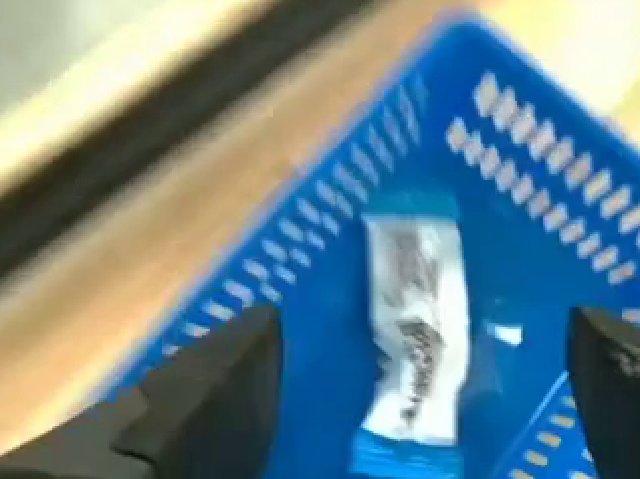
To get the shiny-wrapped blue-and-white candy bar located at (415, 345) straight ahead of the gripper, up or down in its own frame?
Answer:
down
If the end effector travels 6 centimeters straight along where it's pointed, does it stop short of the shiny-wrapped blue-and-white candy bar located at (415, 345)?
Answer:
yes
